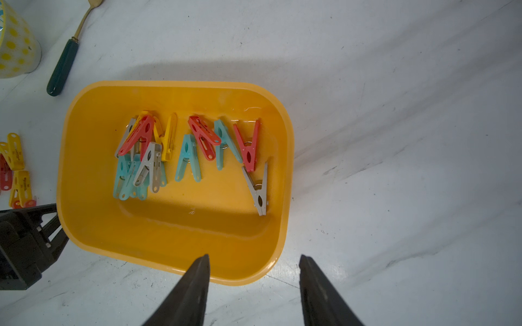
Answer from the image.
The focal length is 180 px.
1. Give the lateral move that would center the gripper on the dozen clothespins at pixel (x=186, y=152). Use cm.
left 8.6 centimetres
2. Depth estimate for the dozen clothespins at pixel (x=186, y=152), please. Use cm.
22.3 centimetres
